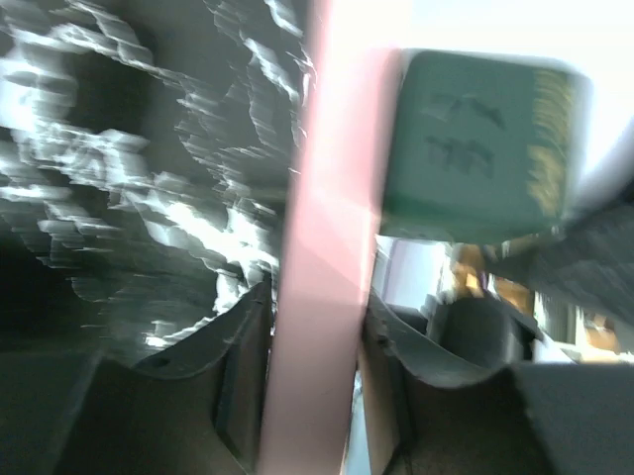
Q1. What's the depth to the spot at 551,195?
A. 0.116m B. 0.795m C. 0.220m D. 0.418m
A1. A.

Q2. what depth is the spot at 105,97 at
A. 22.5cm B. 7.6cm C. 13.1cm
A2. C.

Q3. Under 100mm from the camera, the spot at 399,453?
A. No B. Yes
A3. B.

